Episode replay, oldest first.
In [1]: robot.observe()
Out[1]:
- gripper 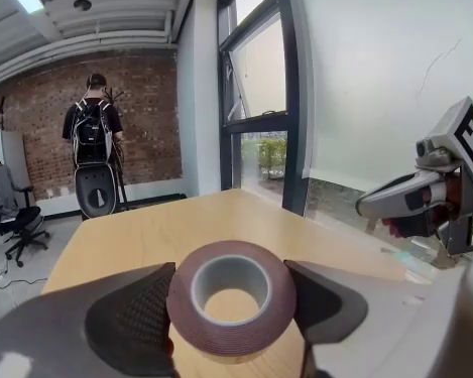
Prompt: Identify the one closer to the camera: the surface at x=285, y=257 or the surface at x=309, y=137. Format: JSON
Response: {"estimate": "surface at x=285, y=257"}

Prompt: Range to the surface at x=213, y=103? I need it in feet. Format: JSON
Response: {"estimate_ft": 4.5}

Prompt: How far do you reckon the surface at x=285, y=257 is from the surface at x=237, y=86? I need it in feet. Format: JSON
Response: {"estimate_ft": 5.3}

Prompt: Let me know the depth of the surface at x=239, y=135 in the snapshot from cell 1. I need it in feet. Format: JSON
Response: {"estimate_ft": 5.1}

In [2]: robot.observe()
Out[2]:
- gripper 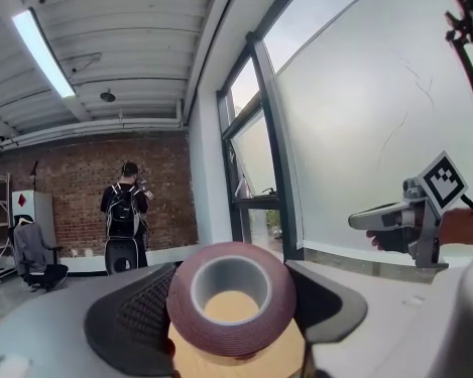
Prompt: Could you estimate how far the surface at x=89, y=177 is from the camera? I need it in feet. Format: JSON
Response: {"estimate_ft": 6.6}

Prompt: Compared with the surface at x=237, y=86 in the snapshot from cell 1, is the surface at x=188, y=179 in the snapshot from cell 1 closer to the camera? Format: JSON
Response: {"estimate": false}

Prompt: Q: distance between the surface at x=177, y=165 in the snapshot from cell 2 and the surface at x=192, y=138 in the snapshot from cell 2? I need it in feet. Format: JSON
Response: {"estimate_ft": 2.2}

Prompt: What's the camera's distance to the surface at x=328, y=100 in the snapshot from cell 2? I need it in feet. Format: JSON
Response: {"estimate_ft": 2.3}

